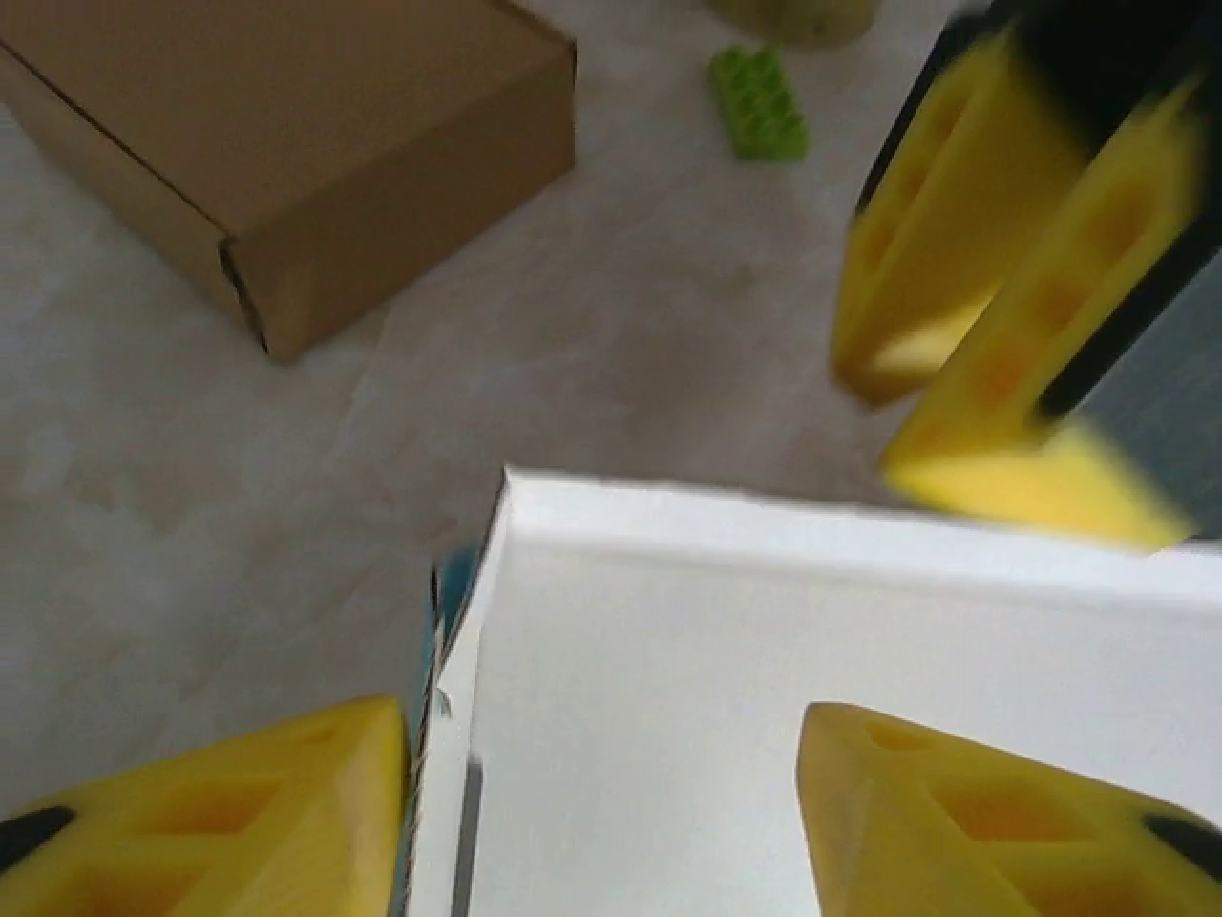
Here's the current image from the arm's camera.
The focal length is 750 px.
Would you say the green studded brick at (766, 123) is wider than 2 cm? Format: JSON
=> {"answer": true}
